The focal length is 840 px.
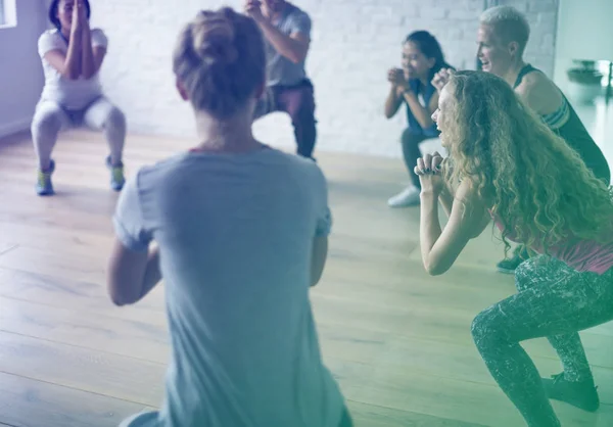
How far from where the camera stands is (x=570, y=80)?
471 cm

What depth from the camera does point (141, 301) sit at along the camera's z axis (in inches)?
119

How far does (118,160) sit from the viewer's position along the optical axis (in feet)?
14.3

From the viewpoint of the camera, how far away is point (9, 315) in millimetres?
2867

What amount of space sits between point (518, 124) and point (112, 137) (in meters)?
2.84

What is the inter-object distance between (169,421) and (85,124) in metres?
3.42

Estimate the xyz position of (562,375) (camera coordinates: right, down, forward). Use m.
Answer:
(0.71, 0.45, 2.35)

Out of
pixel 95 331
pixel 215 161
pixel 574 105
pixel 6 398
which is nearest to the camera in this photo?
pixel 215 161

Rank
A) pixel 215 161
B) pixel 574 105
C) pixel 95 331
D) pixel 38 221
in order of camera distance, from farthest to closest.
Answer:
pixel 574 105 → pixel 38 221 → pixel 95 331 → pixel 215 161

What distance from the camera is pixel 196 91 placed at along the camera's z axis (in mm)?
1149

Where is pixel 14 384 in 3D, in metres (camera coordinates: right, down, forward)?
(-0.83, 0.49, 2.39)

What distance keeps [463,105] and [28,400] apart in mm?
1412

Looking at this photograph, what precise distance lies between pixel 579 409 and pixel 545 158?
802mm

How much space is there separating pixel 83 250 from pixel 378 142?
2.21 meters

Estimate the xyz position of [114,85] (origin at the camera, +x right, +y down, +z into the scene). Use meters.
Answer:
(-1.30, -0.87, 5.72)

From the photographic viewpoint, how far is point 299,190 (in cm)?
117

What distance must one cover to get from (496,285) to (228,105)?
219cm

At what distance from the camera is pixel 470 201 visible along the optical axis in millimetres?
1857

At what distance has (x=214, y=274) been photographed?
1.14 meters

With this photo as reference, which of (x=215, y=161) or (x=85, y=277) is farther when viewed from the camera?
(x=85, y=277)

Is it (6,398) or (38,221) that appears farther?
(38,221)

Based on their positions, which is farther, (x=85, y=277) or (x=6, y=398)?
(x=85, y=277)

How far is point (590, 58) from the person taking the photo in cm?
442
